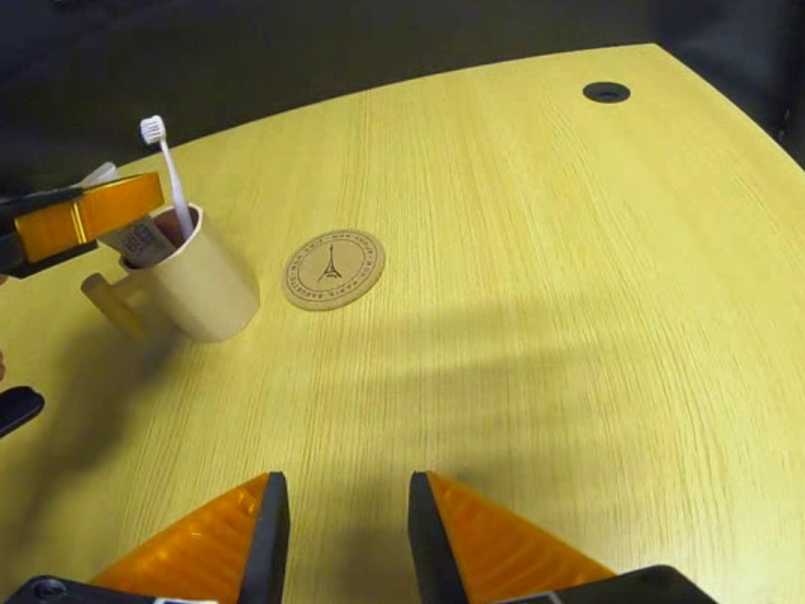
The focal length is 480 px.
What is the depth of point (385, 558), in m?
0.22
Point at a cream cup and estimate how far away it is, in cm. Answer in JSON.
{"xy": [197, 281], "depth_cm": 36.0}
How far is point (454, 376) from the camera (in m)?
0.29
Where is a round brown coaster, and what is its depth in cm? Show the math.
Location: (334, 269)
Endpoints: (286, 295), (379, 244)
Size in pixels = √((379 − 286)² + (295 − 244)²) = 106 px
Actual size ≈ 9.1 cm
Distance = focal length × actual size / size in pixels = 480 × 9.1 / 106 = 41.2 cm
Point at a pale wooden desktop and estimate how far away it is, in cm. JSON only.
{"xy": [575, 319], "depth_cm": 28.2}
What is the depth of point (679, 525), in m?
0.17
